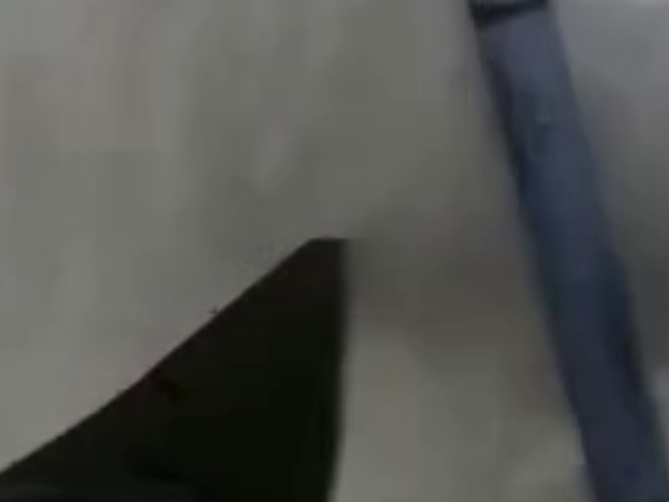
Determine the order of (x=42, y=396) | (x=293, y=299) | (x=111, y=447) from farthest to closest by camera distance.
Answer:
(x=42, y=396)
(x=293, y=299)
(x=111, y=447)

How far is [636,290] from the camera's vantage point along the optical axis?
0.105 metres

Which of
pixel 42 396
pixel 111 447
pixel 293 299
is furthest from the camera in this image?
pixel 42 396

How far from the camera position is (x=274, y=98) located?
10.3cm

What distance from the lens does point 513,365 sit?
108mm

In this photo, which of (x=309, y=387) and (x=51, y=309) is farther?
(x=51, y=309)

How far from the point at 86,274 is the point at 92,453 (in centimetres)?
4.7

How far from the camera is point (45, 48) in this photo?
0.339ft

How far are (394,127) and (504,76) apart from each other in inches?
0.48

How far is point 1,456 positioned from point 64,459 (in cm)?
5.6

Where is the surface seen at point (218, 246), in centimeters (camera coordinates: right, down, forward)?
(-1.2, -0.1, 10.8)

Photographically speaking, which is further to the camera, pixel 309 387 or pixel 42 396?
pixel 42 396

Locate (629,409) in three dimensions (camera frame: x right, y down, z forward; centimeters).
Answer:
(3.1, 1.7, 10.7)

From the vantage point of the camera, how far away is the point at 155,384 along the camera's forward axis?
7.4 centimetres

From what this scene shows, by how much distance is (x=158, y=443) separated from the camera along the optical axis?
0.066 meters

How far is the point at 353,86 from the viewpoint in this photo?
0.102 m

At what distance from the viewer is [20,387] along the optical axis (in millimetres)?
114

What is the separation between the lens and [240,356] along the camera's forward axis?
7.8 cm

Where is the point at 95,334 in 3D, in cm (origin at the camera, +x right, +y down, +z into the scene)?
(-2.5, 0.8, 11.1)

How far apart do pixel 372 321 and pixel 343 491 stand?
0.062 feet

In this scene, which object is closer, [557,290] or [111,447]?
[111,447]
